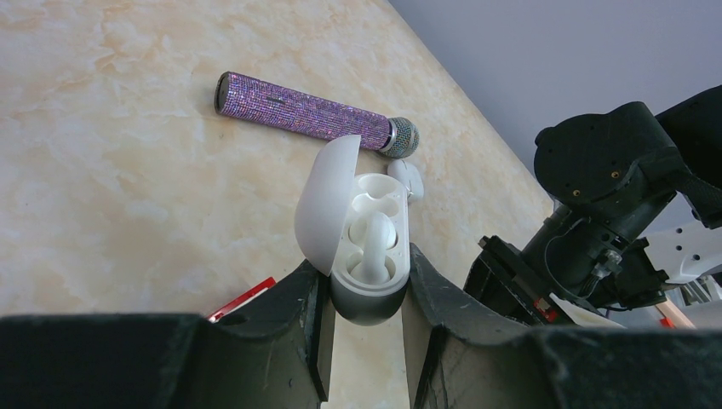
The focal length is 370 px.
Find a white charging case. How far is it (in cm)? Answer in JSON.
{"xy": [341, 196], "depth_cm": 10.4}
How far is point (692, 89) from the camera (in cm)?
64.5
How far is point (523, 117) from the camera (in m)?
0.789
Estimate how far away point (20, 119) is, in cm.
23.0
